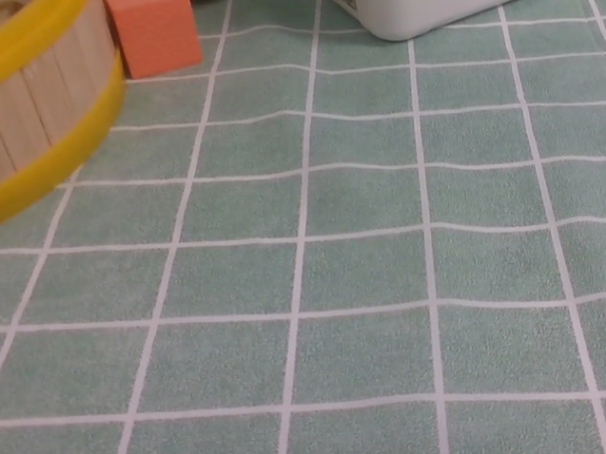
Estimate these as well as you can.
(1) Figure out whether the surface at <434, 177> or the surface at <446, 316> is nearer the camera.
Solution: the surface at <446, 316>
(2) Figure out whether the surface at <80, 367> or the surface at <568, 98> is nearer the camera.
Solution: the surface at <80, 367>
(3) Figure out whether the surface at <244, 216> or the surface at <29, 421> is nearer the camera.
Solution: the surface at <29, 421>
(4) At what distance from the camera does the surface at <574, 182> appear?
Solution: 330 mm
